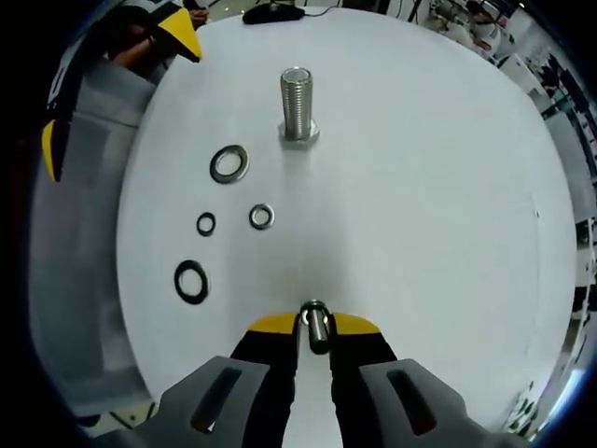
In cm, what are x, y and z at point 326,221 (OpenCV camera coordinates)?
(1.4, -0.5, 14.2)

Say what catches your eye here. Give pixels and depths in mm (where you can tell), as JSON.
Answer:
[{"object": "small upright bolt", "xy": [317, 327]}, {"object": "large bolt", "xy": [297, 104], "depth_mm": 104}]

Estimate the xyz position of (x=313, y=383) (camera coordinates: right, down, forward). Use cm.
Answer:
(0.6, 12.3, 12.2)

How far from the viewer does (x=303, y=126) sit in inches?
5.04

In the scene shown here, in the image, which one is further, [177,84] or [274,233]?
[177,84]

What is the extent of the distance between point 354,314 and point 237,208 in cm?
11.7

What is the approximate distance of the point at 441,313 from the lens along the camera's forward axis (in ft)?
0.43

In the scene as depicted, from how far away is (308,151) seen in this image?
0.15 metres

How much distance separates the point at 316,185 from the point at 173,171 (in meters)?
0.13

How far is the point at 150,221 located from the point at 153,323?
96 millimetres

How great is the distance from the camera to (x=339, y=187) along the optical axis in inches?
5.73

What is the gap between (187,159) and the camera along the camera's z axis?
15.0 cm

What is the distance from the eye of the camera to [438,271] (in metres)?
0.14

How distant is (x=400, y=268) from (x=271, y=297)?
0.10 meters

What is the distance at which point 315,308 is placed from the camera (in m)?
0.13

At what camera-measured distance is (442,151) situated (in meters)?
0.15

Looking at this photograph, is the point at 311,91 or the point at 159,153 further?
the point at 159,153
